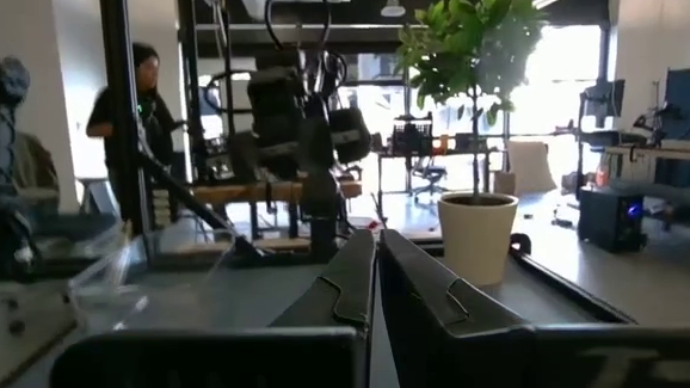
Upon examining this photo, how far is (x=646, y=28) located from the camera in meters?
4.10

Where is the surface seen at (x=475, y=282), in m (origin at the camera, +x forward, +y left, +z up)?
(0.644, -0.217, -0.146)

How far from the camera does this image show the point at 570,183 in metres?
4.25

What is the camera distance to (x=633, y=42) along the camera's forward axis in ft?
13.69

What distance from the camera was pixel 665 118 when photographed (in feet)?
11.48

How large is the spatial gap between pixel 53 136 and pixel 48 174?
0.71 meters

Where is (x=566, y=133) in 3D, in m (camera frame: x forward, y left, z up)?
(4.219, -2.443, 0.671)

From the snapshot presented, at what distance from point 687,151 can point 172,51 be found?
4104 millimetres

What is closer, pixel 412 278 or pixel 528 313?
pixel 412 278

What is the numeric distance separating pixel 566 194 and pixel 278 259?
14.331 ft

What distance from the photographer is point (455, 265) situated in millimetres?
661

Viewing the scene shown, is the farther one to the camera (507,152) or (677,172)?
(507,152)

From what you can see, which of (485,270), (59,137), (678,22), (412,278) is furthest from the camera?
(678,22)

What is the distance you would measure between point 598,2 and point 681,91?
1.50m

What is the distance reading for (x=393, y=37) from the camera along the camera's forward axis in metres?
4.34

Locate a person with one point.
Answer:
(148, 104)

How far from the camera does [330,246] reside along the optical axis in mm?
789

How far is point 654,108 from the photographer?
143.15 inches
